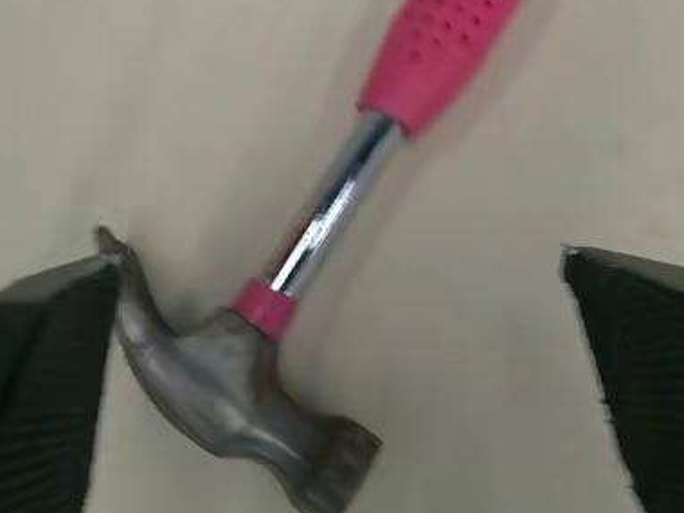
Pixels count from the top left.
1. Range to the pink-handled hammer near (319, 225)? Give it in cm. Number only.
14
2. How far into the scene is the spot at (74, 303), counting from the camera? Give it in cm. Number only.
8
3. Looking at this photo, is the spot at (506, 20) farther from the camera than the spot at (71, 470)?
Yes
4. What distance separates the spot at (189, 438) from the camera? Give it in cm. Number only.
14
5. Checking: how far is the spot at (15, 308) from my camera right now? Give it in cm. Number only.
7
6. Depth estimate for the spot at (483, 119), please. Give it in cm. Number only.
15
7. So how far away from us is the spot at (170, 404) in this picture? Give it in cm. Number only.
14
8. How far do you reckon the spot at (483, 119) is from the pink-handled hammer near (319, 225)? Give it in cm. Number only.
4
